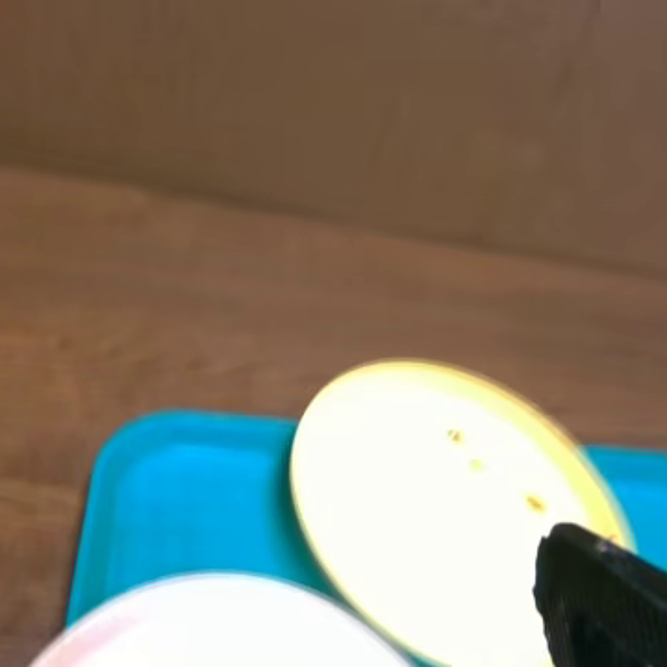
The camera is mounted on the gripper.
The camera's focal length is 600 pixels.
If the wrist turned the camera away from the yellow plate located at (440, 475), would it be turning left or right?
left
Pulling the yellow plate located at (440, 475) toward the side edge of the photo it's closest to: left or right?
right
